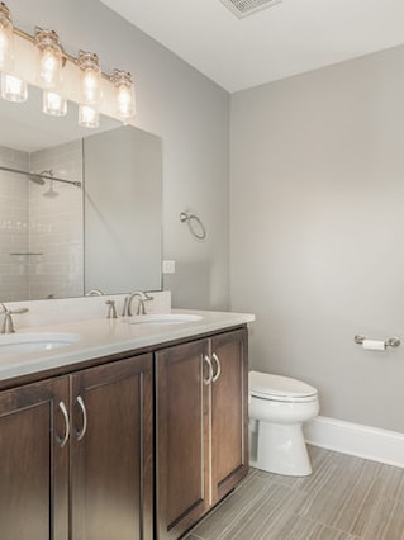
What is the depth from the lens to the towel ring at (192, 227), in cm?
273.2
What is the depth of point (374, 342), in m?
2.420
